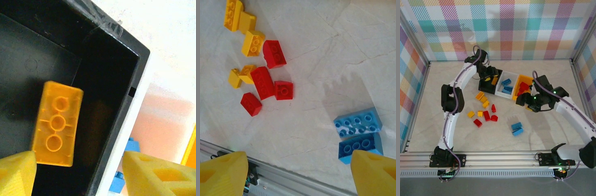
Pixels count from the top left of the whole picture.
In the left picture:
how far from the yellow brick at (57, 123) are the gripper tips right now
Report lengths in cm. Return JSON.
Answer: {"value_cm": 4.0}
